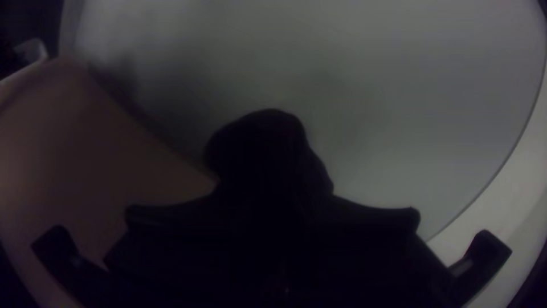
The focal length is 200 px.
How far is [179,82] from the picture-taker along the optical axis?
0.45 meters

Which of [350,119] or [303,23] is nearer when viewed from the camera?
[303,23]

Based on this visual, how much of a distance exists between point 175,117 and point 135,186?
255 mm

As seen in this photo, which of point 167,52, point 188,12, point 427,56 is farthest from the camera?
point 167,52

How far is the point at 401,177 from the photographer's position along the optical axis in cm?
41.1

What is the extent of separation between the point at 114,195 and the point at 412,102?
603mm

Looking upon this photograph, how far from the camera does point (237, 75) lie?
1.339 ft

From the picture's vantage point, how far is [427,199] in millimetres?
414

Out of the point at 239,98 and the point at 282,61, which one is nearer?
the point at 282,61

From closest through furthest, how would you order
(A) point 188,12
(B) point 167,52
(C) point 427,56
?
(C) point 427,56 < (A) point 188,12 < (B) point 167,52

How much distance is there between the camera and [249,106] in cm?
43.1

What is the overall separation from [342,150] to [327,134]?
0.169ft

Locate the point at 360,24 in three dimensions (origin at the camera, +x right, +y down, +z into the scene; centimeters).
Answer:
(16.4, -20.2, 30.6)

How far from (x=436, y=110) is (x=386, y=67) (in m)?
0.17

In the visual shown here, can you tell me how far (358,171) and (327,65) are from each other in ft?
0.84

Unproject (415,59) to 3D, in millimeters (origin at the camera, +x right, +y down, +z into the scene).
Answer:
(285, -145, 300)

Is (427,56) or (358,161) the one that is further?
(358,161)

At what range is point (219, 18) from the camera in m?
0.36

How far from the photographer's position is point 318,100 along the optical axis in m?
0.39

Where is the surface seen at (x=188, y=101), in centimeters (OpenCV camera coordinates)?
(-21.9, -7.5, 46.4)

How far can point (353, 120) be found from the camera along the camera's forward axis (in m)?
0.39

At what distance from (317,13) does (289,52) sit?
0.10 m

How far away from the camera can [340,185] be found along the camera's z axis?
46.1 centimetres
